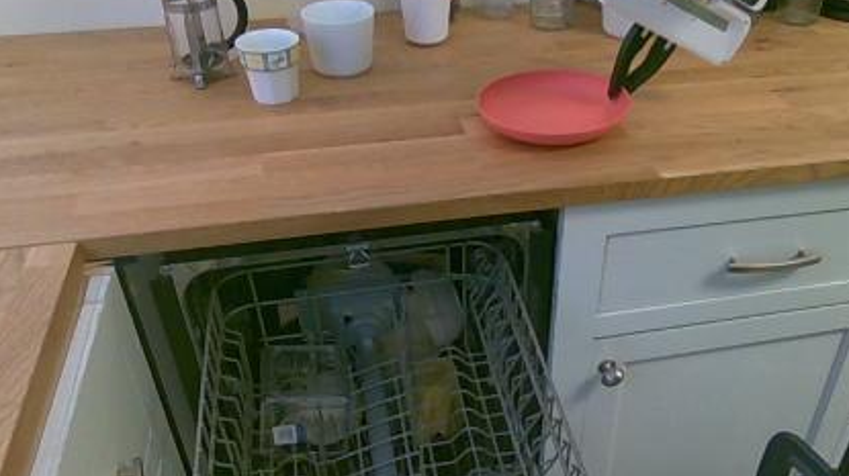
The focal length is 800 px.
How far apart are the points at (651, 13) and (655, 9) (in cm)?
0.6
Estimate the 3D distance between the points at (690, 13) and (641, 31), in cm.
6.0
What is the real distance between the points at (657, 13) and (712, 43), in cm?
8.7
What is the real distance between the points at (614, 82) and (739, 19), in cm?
16.4
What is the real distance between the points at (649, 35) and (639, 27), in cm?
1.8
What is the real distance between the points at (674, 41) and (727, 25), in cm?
6.5
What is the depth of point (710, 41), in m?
0.99
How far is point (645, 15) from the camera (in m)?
0.96
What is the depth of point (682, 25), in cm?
97.2
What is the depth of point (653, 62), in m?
1.01
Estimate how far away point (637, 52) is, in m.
0.99
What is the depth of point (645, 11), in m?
0.96
